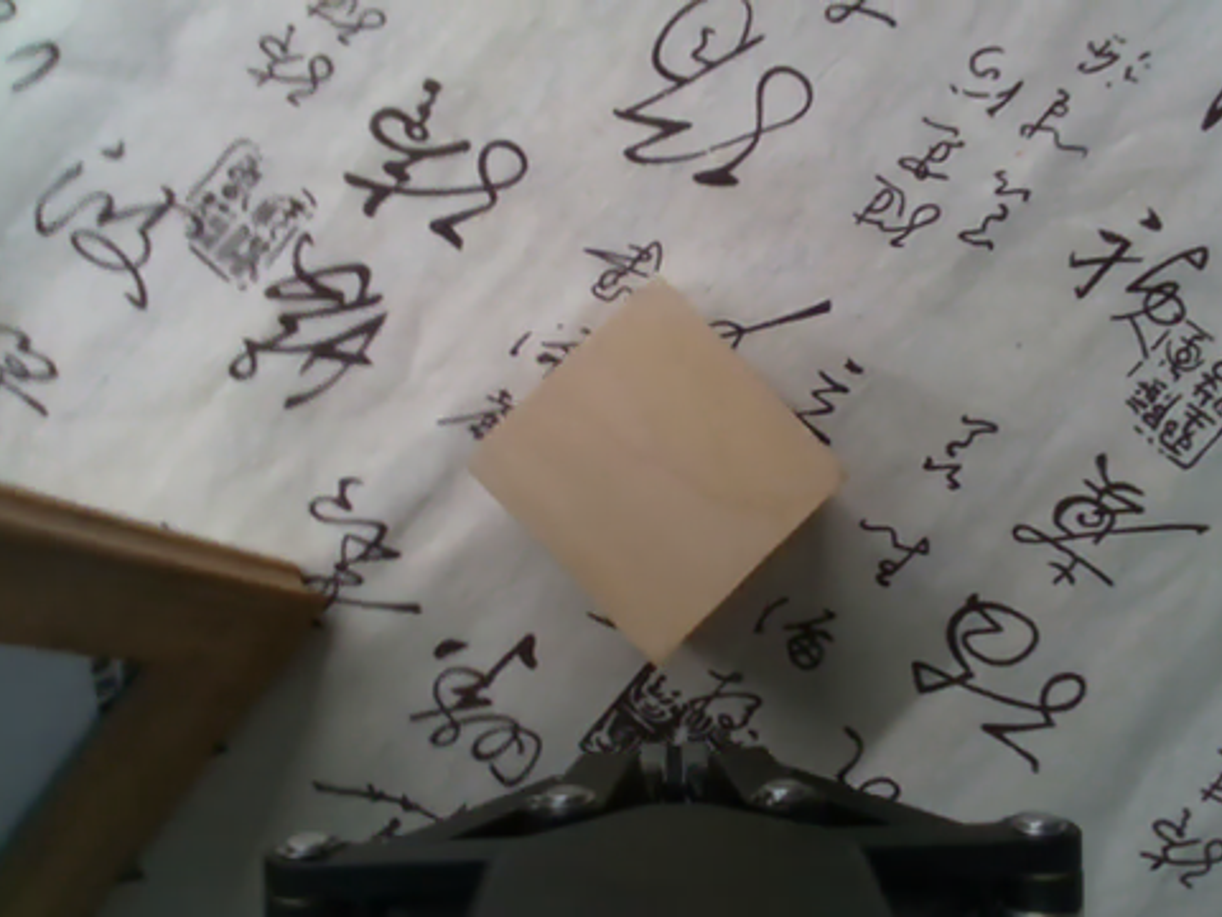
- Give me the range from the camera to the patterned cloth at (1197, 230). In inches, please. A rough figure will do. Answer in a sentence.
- It's about 12 inches away.
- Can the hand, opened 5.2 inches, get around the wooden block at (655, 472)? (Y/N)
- Y
